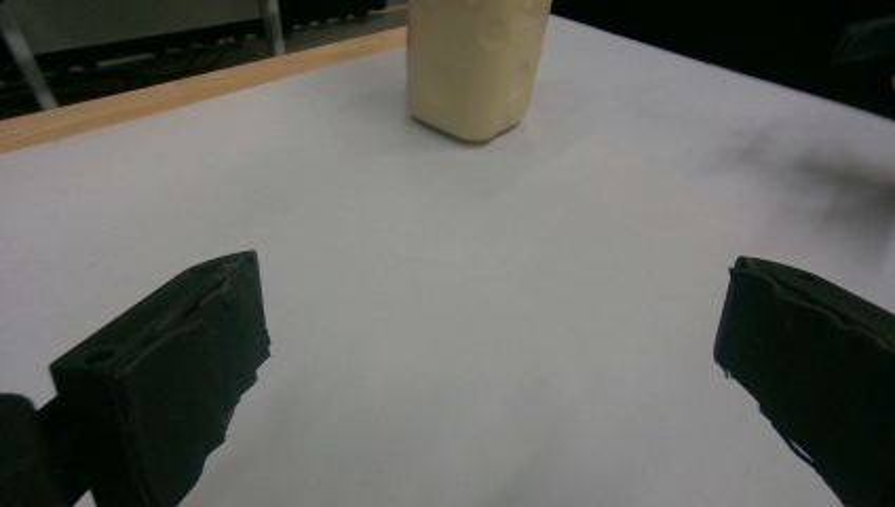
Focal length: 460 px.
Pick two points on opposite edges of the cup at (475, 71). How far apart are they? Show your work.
Physical size ≈ 9.8 cm
Edge pixels: (408, 71), (537, 71)
Apparent size = 537 − 408 = 129 px
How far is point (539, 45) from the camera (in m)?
0.341
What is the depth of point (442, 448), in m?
0.179
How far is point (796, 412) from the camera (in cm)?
7.0
